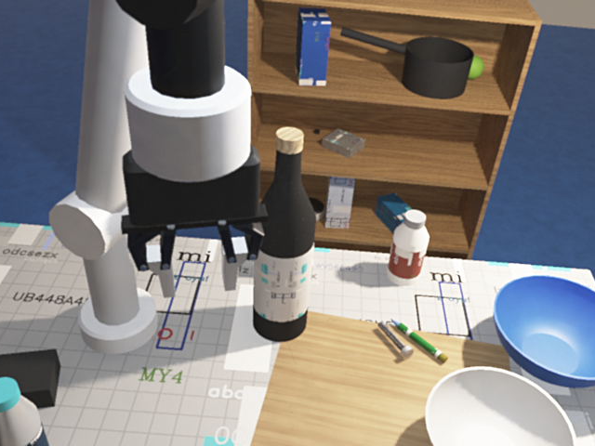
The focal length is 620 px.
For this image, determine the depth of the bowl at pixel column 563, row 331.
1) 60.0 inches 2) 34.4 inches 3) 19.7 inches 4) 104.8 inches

2)

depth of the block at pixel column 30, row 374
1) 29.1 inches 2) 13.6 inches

1)

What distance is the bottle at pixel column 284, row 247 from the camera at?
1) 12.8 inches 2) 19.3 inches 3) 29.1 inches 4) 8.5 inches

3)

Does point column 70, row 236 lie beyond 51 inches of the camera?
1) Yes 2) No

2)

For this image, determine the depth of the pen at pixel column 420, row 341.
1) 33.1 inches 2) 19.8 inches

1)

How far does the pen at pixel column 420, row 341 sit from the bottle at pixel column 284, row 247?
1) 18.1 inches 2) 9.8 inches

2)

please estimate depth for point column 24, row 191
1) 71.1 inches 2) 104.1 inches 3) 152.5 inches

2)

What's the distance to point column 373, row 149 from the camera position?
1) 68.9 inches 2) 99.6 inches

1)

